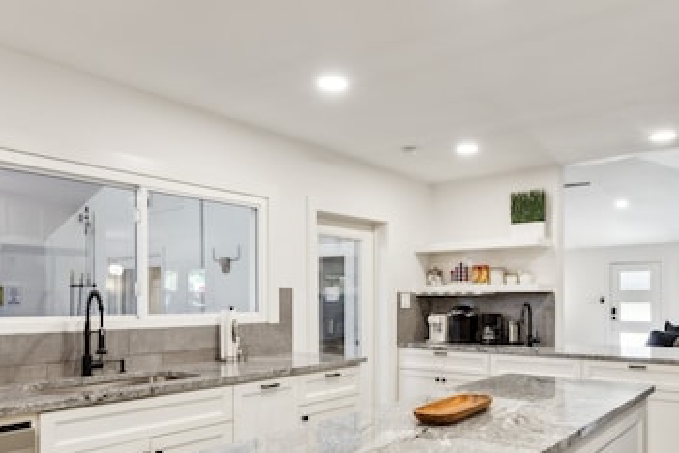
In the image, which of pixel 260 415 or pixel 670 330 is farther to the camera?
pixel 670 330

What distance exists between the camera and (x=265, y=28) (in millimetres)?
2511

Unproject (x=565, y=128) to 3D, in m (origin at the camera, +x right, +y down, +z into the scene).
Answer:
(1.51, -0.63, 3.79)

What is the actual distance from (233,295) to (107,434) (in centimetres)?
151

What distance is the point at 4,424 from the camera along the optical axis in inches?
77.1

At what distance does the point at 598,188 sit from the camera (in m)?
7.60

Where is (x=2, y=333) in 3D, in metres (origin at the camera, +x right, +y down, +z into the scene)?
(-1.50, 0.49, 2.48)

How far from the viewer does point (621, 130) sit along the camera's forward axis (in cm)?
380

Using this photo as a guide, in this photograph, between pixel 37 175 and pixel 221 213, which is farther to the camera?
pixel 221 213

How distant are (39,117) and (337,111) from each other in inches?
63.2

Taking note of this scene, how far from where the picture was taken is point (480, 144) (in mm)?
4187

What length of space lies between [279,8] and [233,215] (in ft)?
5.41

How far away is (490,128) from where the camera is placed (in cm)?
382

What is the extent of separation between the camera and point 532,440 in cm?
145

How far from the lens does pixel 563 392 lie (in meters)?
2.20

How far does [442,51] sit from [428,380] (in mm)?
2918

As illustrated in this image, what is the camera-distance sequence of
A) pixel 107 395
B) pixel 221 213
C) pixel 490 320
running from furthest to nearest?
pixel 490 320, pixel 221 213, pixel 107 395

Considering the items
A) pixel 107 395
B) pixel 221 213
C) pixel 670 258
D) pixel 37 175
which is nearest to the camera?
pixel 107 395

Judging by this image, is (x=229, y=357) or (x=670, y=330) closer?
(x=229, y=357)

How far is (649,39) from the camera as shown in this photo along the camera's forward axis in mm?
2532

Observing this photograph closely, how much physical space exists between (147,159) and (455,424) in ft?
7.50

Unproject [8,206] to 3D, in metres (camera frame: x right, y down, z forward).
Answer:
(-1.57, -0.08, 2.73)

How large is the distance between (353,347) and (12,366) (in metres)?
2.77
